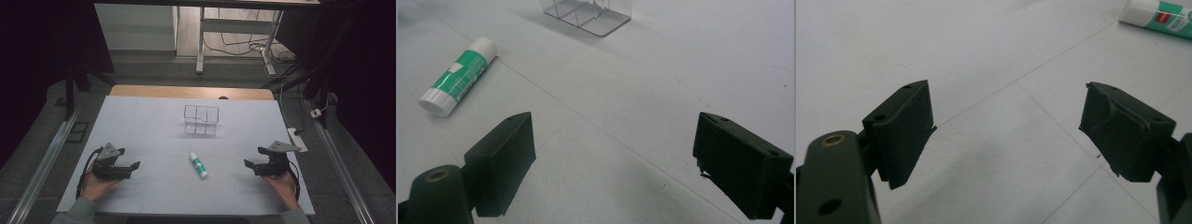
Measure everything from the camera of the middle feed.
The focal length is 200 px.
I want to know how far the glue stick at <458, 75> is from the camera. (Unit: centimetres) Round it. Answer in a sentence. The glue stick at <458, 75> appears at a camera distance of 19 cm.
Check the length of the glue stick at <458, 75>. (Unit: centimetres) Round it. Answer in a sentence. Physically, the glue stick at <458, 75> is about 10 cm in length.
